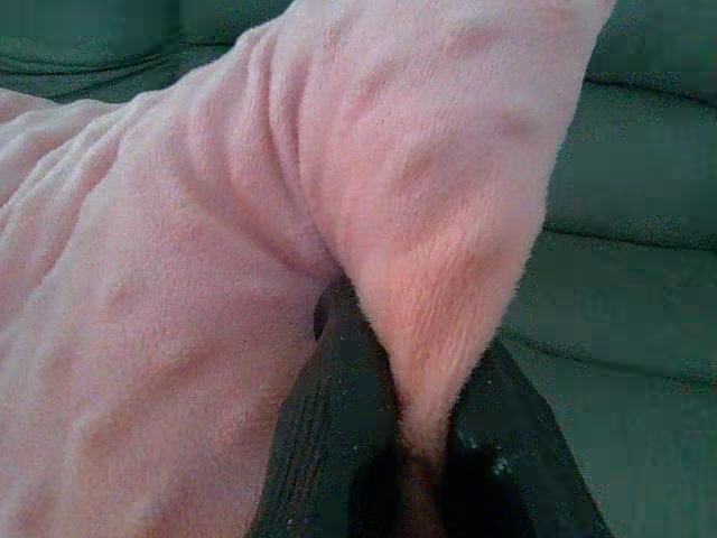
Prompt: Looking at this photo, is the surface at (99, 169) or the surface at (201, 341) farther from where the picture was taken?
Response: the surface at (99, 169)

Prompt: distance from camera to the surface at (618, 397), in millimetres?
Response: about 476 mm

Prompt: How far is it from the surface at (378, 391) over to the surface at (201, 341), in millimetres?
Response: about 44 mm

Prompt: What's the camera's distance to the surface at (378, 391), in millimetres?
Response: about 61 mm

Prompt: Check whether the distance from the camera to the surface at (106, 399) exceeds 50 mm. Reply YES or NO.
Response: YES

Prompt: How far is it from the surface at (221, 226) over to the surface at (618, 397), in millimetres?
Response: about 502 mm

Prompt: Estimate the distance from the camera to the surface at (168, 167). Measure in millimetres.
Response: about 103 mm

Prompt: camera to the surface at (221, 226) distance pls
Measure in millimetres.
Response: about 99 mm

